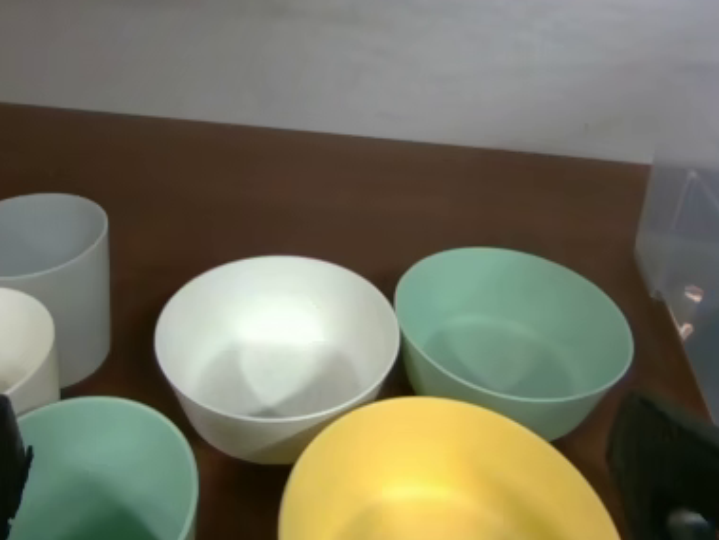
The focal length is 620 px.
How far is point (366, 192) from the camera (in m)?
0.529
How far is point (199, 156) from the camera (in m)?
0.579
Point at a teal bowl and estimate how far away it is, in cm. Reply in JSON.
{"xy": [517, 336], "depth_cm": 36.6}
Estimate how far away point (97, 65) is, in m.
0.642
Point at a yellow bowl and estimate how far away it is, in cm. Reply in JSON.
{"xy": [424, 472], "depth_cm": 26.6}
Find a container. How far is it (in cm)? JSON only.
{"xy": [277, 340], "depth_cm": 35.3}
